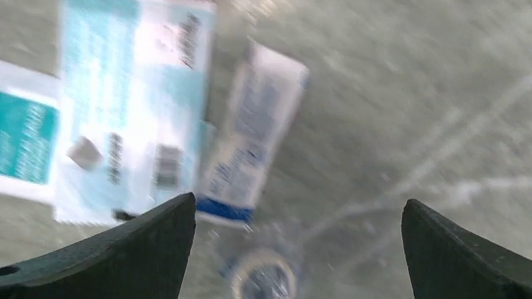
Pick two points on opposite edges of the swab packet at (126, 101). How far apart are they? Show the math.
True size ≈ 6.1 cm
Endpoints: (60, 99), (204, 104)
Size in pixels = √((204 - 60)² + (104 - 99)²) = 144 px
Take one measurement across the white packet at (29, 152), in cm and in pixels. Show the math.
True size ≈ 5.8 cm
Endpoints: (29, 70), (29, 199)
Size in pixels = 199 - 70 = 129 px
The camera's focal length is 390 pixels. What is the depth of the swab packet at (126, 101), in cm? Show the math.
Distance = focal length · true size / size in pixels = 390 · 6.1 / 144 = 16.5 cm
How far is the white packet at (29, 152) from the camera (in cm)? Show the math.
Distance = focal length · true size / size in pixels = 390 · 5.8 / 129 = 17.5 cm
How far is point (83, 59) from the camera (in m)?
0.160
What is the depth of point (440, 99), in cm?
19.3
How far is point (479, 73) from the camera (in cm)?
19.3
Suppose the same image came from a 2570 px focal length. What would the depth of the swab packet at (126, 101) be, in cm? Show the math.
Distance = focal length · true size / size in pixels = 2570 · 6.1 / 144 = 108.9 cm
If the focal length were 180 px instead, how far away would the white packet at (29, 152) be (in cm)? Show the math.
Distance = focal length · true size / size in pixels = 180 · 5.8 / 129 = 8.1 cm
